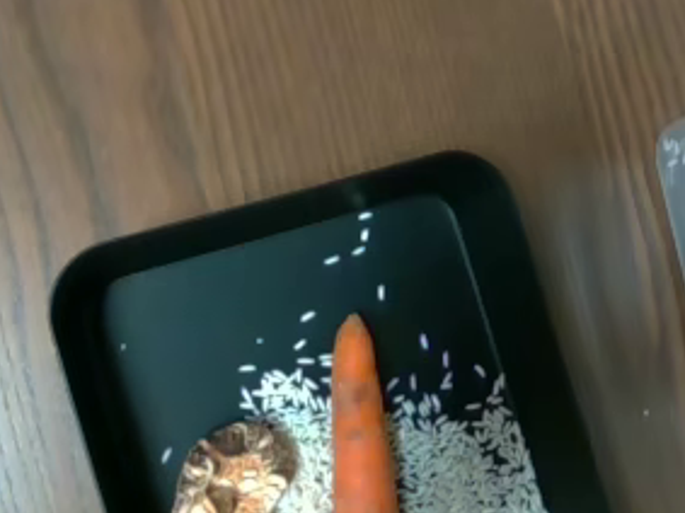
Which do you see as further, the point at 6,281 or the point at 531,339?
the point at 531,339

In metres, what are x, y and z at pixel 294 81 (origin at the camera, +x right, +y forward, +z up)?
(-0.022, 0.347, 0.077)

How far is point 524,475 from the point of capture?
1.150ft

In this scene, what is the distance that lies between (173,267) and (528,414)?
0.17 metres

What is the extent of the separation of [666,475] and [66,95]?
320 millimetres

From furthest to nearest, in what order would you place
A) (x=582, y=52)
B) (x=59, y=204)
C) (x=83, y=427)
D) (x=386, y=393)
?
1. (x=582, y=52)
2. (x=386, y=393)
3. (x=59, y=204)
4. (x=83, y=427)

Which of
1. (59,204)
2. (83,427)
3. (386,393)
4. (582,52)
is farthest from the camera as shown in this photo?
(582,52)

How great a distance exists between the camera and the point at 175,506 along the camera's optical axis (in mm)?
301

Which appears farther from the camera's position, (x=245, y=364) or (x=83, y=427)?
(x=245, y=364)

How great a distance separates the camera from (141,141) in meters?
0.33

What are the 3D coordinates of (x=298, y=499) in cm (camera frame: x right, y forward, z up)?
(-1.8, 32.2, -10.0)

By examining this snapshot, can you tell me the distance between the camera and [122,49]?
330 millimetres

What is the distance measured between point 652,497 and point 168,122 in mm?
278

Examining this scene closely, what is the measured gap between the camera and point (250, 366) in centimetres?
32.6

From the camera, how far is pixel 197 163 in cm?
33.2

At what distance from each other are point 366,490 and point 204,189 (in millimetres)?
140

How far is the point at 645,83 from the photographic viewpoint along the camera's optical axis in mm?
394

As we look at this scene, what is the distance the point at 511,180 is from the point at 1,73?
0.23 metres

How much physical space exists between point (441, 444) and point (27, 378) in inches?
6.84

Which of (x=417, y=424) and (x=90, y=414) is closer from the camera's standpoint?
(x=90, y=414)

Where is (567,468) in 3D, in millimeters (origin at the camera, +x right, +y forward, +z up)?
(97, 341, -91)

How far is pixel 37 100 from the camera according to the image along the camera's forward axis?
1.046ft

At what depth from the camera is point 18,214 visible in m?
0.31
